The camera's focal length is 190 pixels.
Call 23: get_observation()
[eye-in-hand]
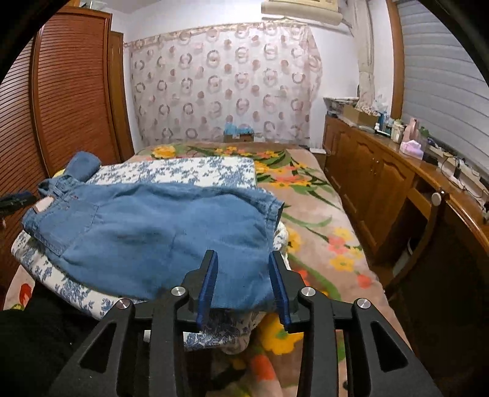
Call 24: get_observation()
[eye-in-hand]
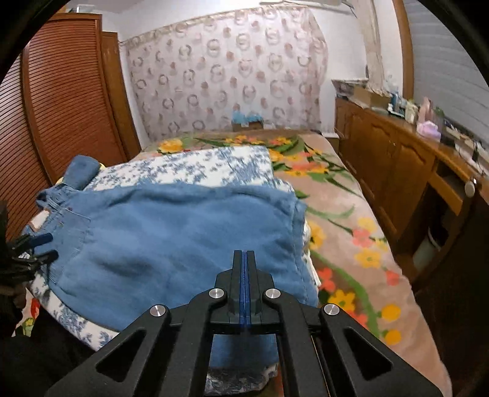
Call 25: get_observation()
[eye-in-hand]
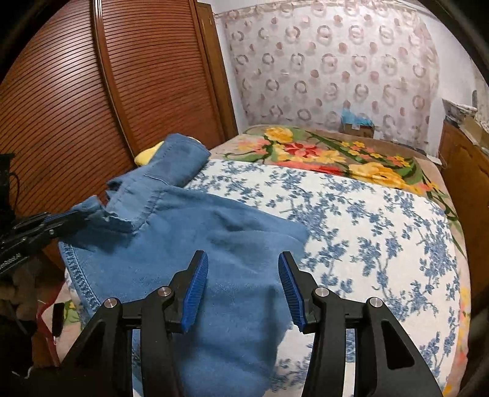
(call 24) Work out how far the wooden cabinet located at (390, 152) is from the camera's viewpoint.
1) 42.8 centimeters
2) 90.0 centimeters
2)

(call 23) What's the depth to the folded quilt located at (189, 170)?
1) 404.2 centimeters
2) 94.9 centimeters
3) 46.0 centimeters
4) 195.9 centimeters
3)

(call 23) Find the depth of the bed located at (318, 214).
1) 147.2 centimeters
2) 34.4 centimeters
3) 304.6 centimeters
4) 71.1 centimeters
4)

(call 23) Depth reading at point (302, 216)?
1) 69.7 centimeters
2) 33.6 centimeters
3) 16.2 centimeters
1)

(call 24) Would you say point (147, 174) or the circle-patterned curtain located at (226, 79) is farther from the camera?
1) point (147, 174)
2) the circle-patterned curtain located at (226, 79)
2)

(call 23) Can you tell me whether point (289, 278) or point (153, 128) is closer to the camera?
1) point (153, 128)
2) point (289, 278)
2)

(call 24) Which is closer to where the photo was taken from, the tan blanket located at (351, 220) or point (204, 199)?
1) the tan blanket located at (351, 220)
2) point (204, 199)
2)

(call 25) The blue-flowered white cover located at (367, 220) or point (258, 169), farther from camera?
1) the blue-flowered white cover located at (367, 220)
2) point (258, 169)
2)

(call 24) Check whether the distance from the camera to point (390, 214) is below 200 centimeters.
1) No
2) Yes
2)

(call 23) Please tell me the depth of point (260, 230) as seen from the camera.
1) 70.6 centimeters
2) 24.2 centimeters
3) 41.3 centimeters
2)

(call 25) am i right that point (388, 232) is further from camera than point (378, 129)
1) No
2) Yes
1)

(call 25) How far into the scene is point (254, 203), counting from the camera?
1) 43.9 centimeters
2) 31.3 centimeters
2)

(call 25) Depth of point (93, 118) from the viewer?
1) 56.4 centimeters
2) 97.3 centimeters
1)

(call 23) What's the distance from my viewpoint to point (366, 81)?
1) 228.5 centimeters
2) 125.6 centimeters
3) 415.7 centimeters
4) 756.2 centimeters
2)

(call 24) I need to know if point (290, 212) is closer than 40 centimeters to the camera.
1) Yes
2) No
1)

